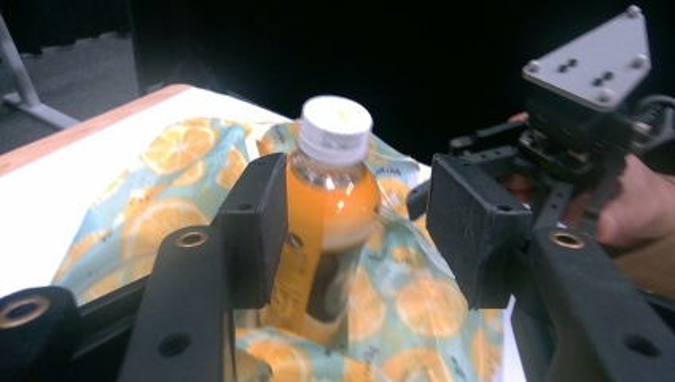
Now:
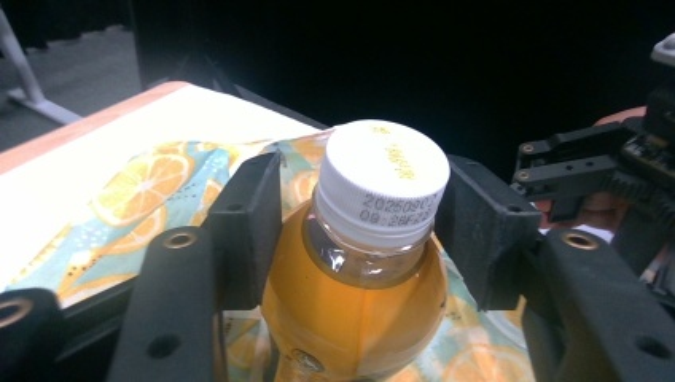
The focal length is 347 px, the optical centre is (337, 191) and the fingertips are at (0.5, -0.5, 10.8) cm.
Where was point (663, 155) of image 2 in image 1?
[544, 145]
